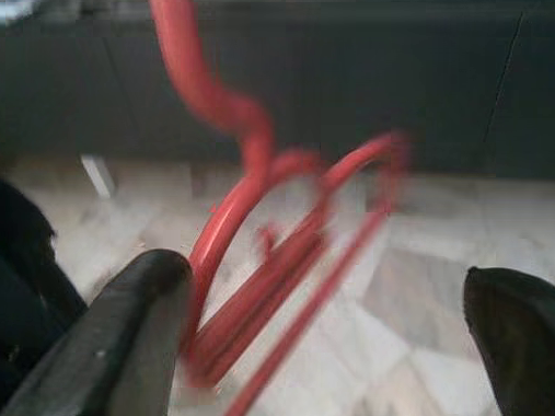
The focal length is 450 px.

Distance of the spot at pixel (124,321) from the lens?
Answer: Approximately 2.7 inches.
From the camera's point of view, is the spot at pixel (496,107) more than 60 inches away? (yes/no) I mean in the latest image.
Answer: No.
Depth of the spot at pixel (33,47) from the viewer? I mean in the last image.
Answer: Approximately 37.7 inches.
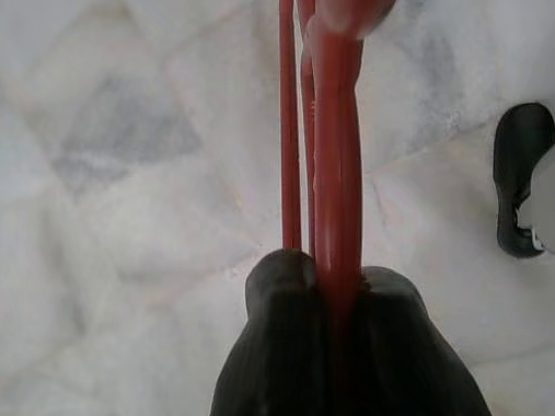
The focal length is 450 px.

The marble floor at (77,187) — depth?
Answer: Approximately 29.6 inches.
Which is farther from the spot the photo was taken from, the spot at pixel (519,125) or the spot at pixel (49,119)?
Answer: The spot at pixel (49,119).
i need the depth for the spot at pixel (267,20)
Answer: Approximately 24.8 inches.
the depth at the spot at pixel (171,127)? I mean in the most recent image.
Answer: Approximately 27.1 inches.
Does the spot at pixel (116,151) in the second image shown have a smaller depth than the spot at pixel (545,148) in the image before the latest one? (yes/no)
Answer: Yes.
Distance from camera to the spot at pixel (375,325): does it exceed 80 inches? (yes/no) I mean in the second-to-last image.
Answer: No.
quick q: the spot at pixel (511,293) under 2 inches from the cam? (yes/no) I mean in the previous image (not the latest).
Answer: No.
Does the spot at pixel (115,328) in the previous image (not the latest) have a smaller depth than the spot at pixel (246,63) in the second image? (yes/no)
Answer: Yes.
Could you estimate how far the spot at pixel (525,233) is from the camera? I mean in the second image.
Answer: Approximately 21.9 inches.
